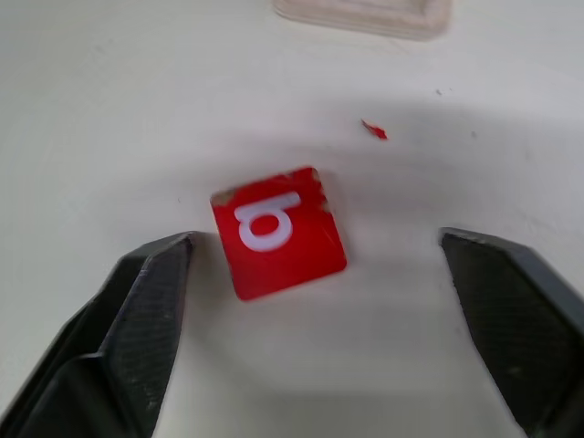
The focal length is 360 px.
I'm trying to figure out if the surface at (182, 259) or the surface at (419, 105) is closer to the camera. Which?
the surface at (182, 259)

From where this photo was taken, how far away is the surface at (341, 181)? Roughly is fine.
107 millimetres

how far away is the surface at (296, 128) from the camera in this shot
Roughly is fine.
110 millimetres

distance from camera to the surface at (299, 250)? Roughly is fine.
101 millimetres

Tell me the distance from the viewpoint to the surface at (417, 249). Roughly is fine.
104 millimetres

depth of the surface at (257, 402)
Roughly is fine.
92 millimetres

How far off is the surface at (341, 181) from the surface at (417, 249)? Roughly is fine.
30 millimetres

